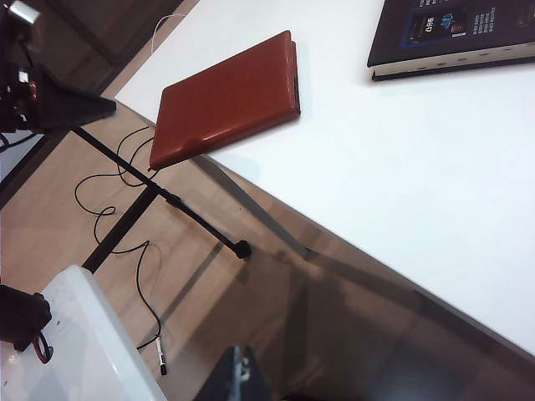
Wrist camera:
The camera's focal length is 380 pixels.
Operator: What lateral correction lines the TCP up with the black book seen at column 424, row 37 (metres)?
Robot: Right 0.154 metres
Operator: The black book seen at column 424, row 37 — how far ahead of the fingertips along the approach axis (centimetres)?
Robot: About 35.4 centimetres
